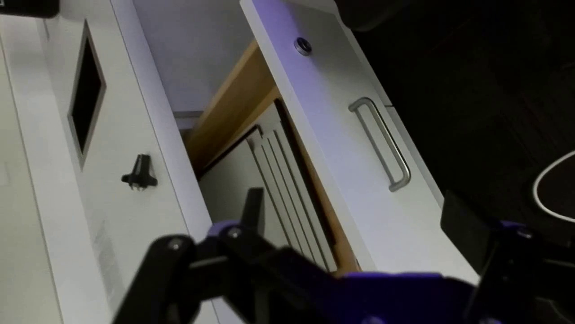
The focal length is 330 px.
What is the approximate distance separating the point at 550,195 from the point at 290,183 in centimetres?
75.9

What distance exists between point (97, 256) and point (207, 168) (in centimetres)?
45.1

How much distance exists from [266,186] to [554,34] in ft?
2.664

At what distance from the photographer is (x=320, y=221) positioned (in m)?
0.480

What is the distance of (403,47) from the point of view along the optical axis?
1.065 meters

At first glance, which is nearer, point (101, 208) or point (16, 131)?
point (101, 208)

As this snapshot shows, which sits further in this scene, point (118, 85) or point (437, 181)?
point (437, 181)

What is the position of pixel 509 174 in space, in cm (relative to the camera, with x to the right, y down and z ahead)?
(60.4, 3.3, 91.0)

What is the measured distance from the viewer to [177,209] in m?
0.458

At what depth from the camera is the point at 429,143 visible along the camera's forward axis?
41.32 inches

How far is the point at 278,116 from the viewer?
1.680ft

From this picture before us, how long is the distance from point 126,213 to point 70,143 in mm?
486

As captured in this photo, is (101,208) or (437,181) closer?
(101,208)

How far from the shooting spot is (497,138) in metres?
0.918

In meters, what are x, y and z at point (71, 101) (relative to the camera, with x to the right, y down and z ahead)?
(-0.572, -0.162, 0.862)

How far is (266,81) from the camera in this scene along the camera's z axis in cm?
49.6

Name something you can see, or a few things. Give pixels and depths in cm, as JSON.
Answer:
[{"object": "dark four-sided cutout", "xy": [87, 94], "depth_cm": 73.2}, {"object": "countertop", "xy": [143, 220], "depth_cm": 56.6}, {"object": "metal handle", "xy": [387, 137], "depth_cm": 35.7}, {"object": "round lock", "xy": [303, 46], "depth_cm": 38.5}]

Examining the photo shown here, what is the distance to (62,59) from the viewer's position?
869 millimetres
